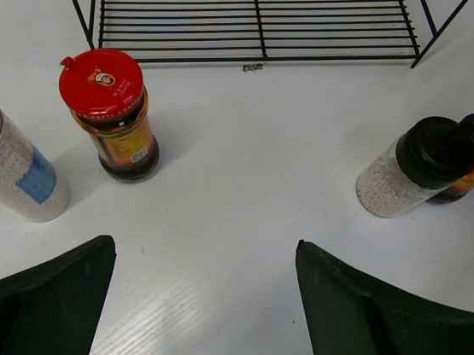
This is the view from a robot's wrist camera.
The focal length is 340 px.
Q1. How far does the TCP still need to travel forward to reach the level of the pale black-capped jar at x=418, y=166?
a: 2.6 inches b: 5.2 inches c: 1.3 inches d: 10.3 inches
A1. b

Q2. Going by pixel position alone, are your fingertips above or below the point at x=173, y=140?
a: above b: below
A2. b

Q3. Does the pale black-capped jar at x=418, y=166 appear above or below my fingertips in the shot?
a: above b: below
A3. a

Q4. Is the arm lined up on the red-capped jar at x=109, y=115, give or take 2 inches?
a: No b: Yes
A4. a

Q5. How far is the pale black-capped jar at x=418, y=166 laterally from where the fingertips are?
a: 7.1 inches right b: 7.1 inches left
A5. a

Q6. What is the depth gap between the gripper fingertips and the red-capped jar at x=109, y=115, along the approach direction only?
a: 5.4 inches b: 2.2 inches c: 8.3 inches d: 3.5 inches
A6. a

